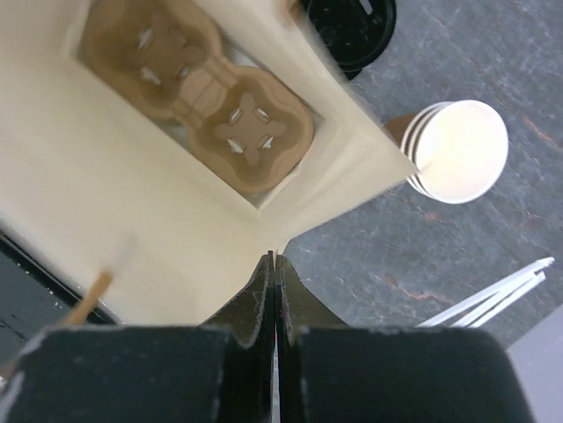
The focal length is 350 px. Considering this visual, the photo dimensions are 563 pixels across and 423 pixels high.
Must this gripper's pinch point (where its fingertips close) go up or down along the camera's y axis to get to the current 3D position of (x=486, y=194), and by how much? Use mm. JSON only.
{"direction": "up", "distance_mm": 44}

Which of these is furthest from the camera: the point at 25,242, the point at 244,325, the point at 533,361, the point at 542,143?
the point at 533,361

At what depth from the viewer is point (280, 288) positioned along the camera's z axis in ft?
0.339

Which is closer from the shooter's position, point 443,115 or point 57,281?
point 443,115

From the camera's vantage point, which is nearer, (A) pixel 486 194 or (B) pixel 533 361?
(A) pixel 486 194

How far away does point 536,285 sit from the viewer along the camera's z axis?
50.0 centimetres

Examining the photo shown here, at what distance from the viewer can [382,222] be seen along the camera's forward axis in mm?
430

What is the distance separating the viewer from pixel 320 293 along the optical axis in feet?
1.442

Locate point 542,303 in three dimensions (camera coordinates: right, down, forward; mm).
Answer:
(395, 137, 512)

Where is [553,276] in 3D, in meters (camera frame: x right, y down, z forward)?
(0.404, 0.094, 0.503)

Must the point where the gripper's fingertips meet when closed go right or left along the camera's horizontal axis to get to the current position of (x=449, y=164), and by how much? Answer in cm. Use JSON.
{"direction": "right", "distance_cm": 14.8}

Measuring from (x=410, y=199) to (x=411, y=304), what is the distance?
0.487 ft

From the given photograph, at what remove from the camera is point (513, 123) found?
0.428m

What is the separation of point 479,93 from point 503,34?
6.9cm

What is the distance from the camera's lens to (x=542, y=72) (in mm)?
418

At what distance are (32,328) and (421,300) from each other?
1.584 ft

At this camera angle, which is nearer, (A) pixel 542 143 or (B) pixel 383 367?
(B) pixel 383 367

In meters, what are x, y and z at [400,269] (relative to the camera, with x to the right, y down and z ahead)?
(0.159, 0.075, 0.452)

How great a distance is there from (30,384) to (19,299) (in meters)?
0.439

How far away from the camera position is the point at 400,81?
38.9 centimetres

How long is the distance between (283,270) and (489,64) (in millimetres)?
422

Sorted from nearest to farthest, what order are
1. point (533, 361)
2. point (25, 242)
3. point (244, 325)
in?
1. point (244, 325)
2. point (25, 242)
3. point (533, 361)

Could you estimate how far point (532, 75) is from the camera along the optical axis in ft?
1.365

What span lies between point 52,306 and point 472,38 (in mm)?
567

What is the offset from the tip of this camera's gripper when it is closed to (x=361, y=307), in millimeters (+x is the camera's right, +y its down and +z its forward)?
(110, 105, 307)

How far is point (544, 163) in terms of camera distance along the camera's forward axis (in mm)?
451

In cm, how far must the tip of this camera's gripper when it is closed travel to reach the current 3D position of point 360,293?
33.1
